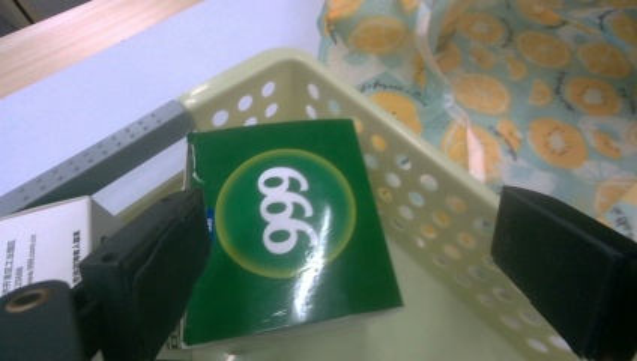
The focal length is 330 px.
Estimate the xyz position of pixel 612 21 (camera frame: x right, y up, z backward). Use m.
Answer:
(0.307, 0.166, -0.339)

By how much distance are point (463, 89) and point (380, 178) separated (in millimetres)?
156

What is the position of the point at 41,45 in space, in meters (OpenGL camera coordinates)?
(-0.254, 0.124, -0.297)

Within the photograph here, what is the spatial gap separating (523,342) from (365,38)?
20.6cm

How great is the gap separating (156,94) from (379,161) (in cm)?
19.0

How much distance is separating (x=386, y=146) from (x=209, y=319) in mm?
104

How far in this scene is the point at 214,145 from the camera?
14.2 cm

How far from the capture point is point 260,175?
5.26 inches

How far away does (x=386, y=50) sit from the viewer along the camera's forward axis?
0.227 meters

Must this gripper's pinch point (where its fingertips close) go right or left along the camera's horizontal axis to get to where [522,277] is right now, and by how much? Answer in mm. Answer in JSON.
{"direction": "right", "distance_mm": 40}

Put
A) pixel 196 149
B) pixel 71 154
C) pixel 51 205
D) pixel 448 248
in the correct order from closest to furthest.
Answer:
pixel 51 205 → pixel 196 149 → pixel 448 248 → pixel 71 154

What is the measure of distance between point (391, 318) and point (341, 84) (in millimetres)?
129

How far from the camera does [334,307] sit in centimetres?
11.0

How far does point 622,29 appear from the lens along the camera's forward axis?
33.4cm

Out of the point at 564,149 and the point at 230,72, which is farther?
the point at 564,149

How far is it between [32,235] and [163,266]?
0.212 ft

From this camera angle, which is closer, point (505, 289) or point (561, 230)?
point (561, 230)

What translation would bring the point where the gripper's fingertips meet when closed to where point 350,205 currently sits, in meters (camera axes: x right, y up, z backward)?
(0.003, -0.002, -0.015)

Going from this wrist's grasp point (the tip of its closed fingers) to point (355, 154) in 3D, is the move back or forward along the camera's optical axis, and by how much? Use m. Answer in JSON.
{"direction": "forward", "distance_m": 0.028}

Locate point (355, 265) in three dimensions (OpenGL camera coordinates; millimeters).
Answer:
(13, -30, -117)

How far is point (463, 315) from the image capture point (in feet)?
0.608

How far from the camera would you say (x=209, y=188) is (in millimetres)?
131

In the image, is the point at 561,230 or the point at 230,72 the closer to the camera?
the point at 561,230

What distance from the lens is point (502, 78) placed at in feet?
0.935

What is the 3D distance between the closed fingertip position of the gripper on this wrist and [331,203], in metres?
0.015

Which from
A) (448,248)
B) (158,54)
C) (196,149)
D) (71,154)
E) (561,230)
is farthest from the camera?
(158,54)

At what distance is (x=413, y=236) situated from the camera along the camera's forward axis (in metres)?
0.185
